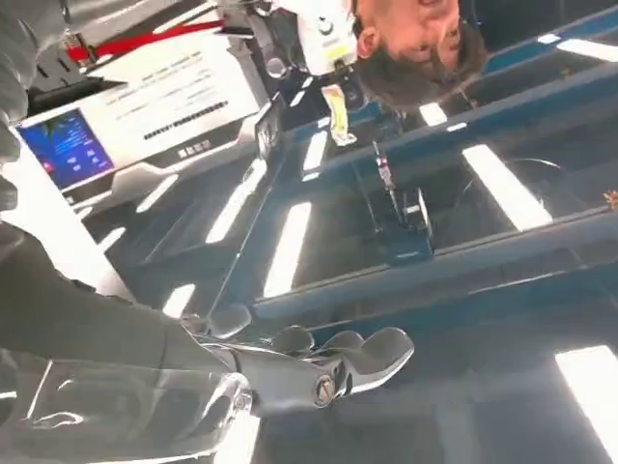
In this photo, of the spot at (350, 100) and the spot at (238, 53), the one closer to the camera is the spot at (350, 100).
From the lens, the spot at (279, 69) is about 2.10 meters away.
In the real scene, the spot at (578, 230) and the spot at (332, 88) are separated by 1.48 meters, point to point.
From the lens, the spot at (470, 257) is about 2.35 meters away.
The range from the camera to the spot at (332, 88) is 1.95 meters.
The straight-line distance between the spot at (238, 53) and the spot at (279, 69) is 5.31 meters.
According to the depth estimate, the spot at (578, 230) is 2.20 meters from the camera.
